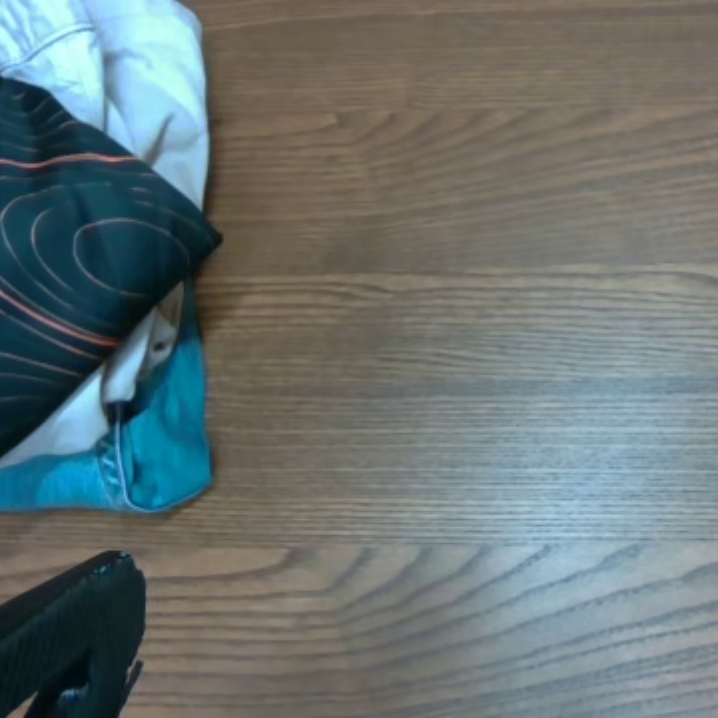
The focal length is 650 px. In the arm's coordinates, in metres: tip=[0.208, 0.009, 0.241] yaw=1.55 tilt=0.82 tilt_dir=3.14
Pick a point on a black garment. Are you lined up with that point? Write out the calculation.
Black garment: pixel (6, 238)
Going straight down, the gripper lands at: (457, 601)
Gap right in the picture ≈ -0.184 m
Gap up in the picture ≈ 0.134 m
Picture right, in the arm's axes = (cos(yaw), sin(yaw)) = (cos(1.55), sin(1.55)) = (0.021, 1.000)
Picture up, in the arm's axes = (-sin(yaw), cos(yaw)) = (-1.000, 0.021)
Move = gap right · picture right + gap up · picture up = -0.184 · (0.021, 1.000) + 0.134 · (-1.000, 0.021) = (-0.138, -0.181) m
Target = tip + move = (0.208, 0.009) + (-0.138, -0.181) = (0.070, -0.172) m
Distance to move = √((-0.138)² + (-0.181)²) = 0.228 m
Lined up (within 0.02 m)? 0.228 ≥ 0.02, so no
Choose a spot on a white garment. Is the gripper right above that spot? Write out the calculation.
White garment: pixel (82, 46)
Going straight down, the gripper lands at: (457, 601)
Gap right in the picture ≈ -0.199 m
Gap up in the picture ≈ 0.267 m
Picture right, in the arm's axes = (cos(yaw), sin(yaw)) = (cos(1.55), sin(1.55)) = (0.021, 1.000)
Picture up, in the arm's axes = (-sin(yaw), cos(yaw)) = (-1.000, 0.021)
Move = gap right · picture right + gap up · picture up = -0.199 · (0.021, 1.000) + 0.267 · (-1.000, 0.021) = (-0.271, -0.193) m
Target = tip + move = (0.208, 0.009) + (-0.271, -0.193) = (-0.063, -0.184) m
Distance to move = √((-0.271)² + (-0.193)²) = 0.333 m
Lined up (within 0.02 m)? 0.333 ≥ 0.02, so no
